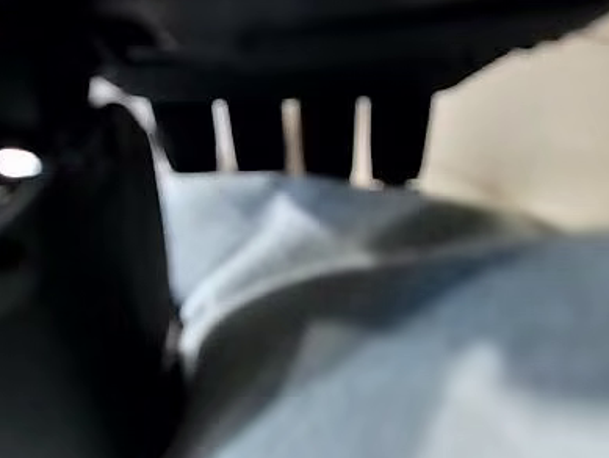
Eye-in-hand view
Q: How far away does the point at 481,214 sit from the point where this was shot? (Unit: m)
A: approx. 0.103 meters
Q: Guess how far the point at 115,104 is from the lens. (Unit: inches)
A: approx. 2.9 inches
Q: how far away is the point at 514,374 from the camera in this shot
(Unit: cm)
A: approx. 7.1 centimeters
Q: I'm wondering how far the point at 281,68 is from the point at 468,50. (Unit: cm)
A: approx. 2.6 centimeters
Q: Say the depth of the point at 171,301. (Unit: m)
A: approx. 0.095 meters
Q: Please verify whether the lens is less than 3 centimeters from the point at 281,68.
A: no
